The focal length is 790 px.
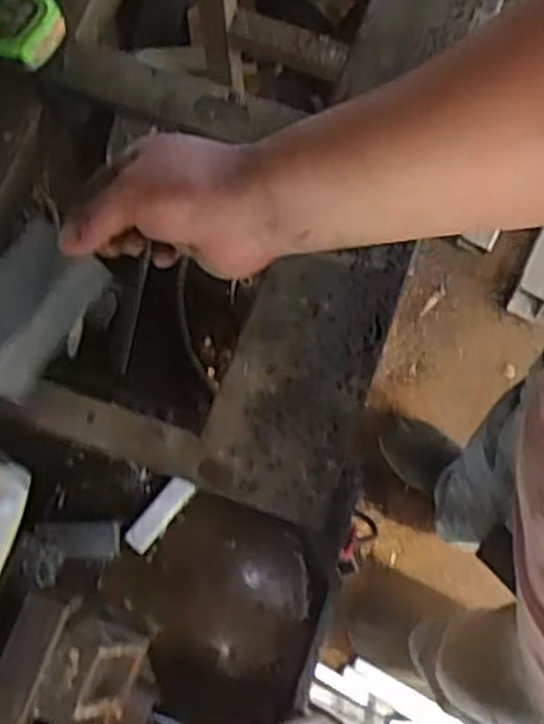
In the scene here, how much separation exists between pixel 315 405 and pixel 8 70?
336mm

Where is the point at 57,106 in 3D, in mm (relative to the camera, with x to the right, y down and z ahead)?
(-161, -192, 591)

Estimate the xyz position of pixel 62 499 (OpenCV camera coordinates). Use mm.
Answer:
(-181, 118, 698)

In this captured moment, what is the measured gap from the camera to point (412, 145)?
1.276ft

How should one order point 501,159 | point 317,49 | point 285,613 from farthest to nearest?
point 317,49, point 285,613, point 501,159

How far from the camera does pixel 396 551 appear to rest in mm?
1313

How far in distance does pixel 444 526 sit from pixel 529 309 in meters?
0.416

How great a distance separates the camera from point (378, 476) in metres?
1.305

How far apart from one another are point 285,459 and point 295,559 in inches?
8.09

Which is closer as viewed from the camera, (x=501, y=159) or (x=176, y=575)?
(x=501, y=159)

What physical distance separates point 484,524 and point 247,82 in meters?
0.816

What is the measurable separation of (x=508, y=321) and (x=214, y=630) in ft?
2.868

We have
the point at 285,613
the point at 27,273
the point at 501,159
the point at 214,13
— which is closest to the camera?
the point at 501,159

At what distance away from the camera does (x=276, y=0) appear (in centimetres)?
146.1

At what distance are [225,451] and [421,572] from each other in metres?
0.863

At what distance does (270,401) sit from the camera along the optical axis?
1.782ft

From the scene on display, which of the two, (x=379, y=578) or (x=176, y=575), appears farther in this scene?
(x=379, y=578)

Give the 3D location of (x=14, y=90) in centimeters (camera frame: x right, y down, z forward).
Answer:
(-19.1, -20.2, 58.5)

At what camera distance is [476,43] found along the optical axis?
36.8 cm

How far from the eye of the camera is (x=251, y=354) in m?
0.550

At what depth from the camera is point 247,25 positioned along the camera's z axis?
112.2cm

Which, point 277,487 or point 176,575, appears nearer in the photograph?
point 277,487

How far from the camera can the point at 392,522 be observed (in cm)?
132.0
